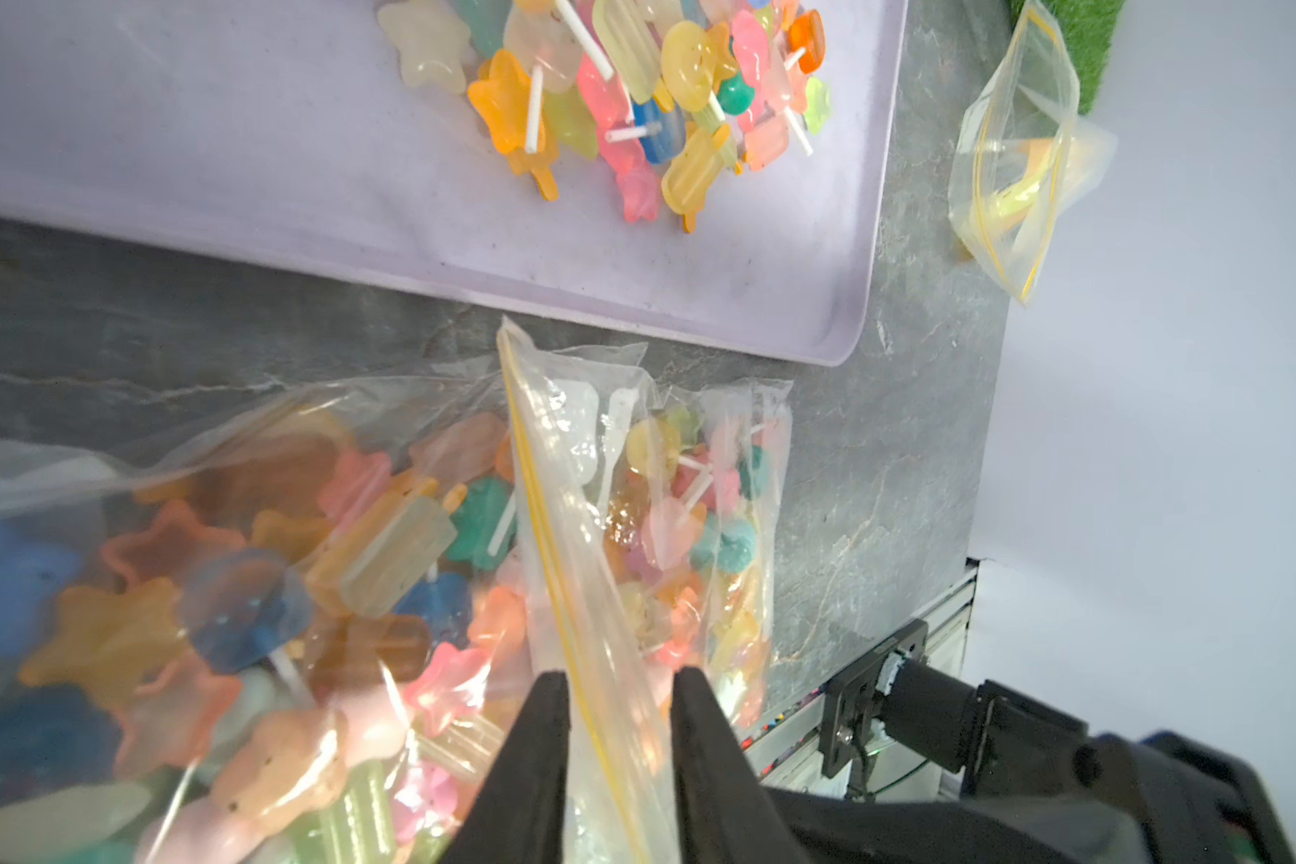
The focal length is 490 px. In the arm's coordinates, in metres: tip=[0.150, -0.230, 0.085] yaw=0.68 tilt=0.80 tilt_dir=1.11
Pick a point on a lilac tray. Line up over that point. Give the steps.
Lilac tray: at (212, 122)
Where the gripper would land: (491, 607)
Offset right in the image ≈ -0.044 m
Offset up in the image ≈ 0.103 m
Image right, in the arm's axes = (cos(yaw), sin(yaw)) = (cos(0.68), sin(0.68)) = (0.778, 0.629)
Image up, in the arm's axes = (-sin(yaw), cos(yaw)) = (-0.629, 0.778)
Move = offset right · image right + offset up · image up = -0.044 · (0.778, 0.629) + 0.103 · (-0.629, 0.778) = (-0.099, 0.052) m
Target = tip + move = (0.150, -0.230) + (-0.099, 0.052) = (0.051, -0.178) m
Length of the move = √((-0.099)² + 0.052²) = 0.112 m
Already lined up (within 0.02 m)? 0.112 ≥ 0.02, so no
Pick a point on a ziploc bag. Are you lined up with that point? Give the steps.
Ziploc bag: at (1033, 156)
Where the gripper would land: (491, 607)
Offset right in the image ≈ 0.379 m
Offset up in the image ≈ 0.171 m
Image right, in the arm's axes = (cos(yaw), sin(yaw)) = (cos(0.68), sin(0.68)) = (0.778, 0.629)
Image up, in the arm's axes = (-sin(yaw), cos(yaw)) = (-0.629, 0.778)
Move = offset right · image right + offset up · image up = 0.379 · (0.778, 0.629) + 0.171 · (-0.629, 0.778) = (0.187, 0.371) m
Target = tip + move = (0.150, -0.230) + (0.187, 0.371) = (0.337, 0.141) m
Length of the move = √(0.187² + 0.371²) = 0.415 m
Lined up (within 0.02 m)? 0.415 ≥ 0.02, so no
